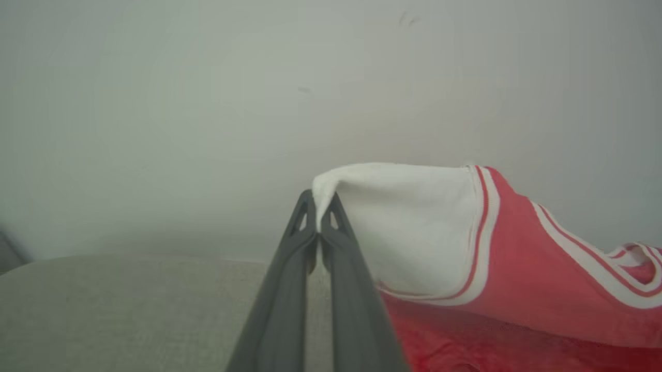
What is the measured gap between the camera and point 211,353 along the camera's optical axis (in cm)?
20.1

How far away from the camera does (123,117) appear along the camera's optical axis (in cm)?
34.2

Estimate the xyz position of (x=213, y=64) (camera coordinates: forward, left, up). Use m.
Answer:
(0.305, 0.141, 0.137)

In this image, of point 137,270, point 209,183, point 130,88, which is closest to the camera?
point 137,270

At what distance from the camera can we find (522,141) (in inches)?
13.43

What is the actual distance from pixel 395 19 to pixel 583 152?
32.9 cm

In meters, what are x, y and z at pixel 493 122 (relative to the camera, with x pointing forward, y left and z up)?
(0.330, -0.217, 0.073)

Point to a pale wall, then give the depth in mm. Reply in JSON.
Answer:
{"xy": [258, 93], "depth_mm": 320}

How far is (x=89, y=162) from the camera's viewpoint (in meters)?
0.381

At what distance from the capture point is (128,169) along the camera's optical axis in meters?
0.385

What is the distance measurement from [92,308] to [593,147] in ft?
2.063

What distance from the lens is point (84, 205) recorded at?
427 mm

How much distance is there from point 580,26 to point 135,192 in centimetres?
65.1

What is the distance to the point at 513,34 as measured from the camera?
27.9 cm

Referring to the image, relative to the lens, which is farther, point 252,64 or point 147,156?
point 147,156

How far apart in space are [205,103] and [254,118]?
66mm

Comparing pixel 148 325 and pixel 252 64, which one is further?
pixel 252 64

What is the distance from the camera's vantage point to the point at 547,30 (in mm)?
276
